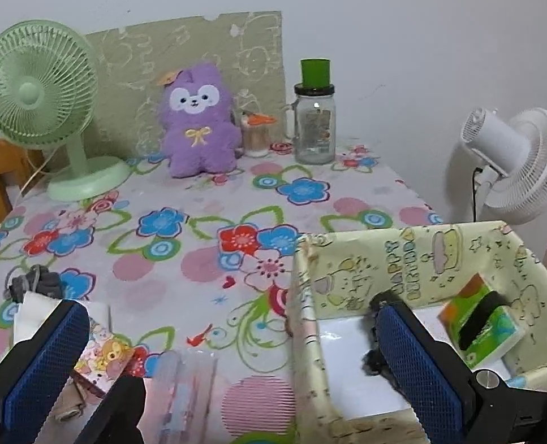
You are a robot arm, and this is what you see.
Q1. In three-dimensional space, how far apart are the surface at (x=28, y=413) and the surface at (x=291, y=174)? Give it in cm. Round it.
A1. 56 cm

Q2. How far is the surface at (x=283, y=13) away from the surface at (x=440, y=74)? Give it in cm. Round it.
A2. 41 cm

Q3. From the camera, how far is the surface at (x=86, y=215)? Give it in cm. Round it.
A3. 50 cm

